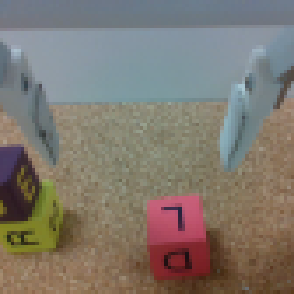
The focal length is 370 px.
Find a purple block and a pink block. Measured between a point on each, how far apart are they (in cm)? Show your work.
Purple block: pixel (19, 176), depth: about 22.0 cm
Pink block: pixel (180, 236), depth: about 20.6 cm
Offset in the image plane: about 10.0 cm
Depth offset = 22.0 - 20.6 = 1.4 cm
Distance = sqrt(offset in the image plane^2 + depth offset^2) = sqrt(10.0^2 + 1.4^2) = 10.1 cm
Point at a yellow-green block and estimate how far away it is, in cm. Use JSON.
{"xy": [33, 218], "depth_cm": 23.2}
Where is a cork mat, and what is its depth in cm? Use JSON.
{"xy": [141, 176], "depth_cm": 29.5}
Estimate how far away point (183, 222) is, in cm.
21.2
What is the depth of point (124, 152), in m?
0.321
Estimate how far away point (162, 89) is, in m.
0.377
